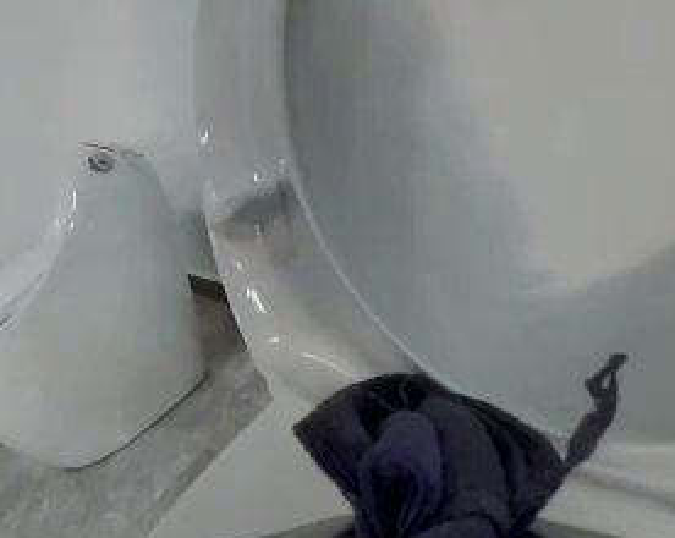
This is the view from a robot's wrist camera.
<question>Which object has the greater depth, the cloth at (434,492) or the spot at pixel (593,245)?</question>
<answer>spot at pixel (593,245)</answer>
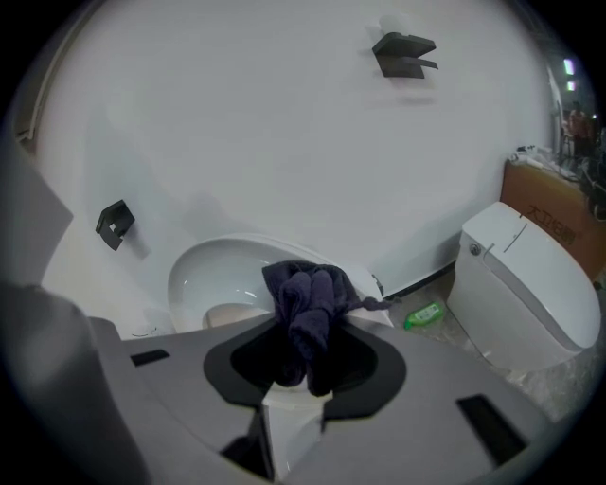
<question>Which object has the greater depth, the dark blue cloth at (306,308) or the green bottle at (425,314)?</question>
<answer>green bottle</answer>
